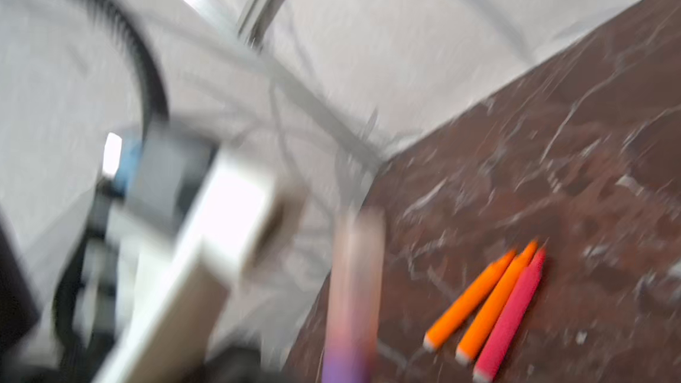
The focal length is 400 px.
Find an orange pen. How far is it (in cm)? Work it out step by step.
Location: (479, 332)
Opposite edges: (460, 362), (531, 242)
Apparent size = √((531 - 460)² + (362 - 242)²) = 139 px
Physical size ≈ 11.9 cm
Distance = focal length · physical size / apparent size = 400 · 11.9 / 139 = 34.2 cm
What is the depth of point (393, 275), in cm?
54.6
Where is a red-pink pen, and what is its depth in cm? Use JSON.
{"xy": [526, 285], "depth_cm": 33.7}
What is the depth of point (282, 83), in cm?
85.9
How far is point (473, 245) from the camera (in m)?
0.446
